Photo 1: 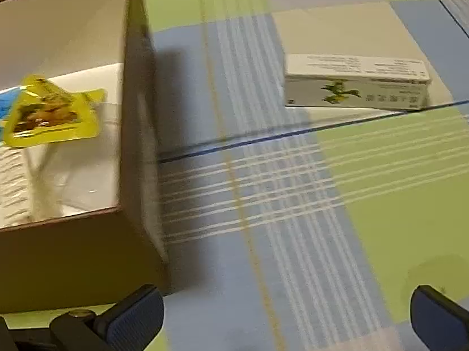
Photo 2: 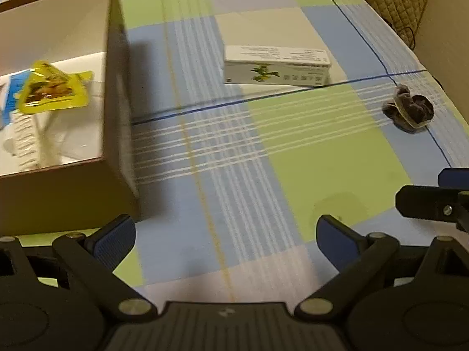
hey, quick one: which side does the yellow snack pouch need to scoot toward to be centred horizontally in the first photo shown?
right

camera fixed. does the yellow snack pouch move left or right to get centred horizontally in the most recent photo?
right

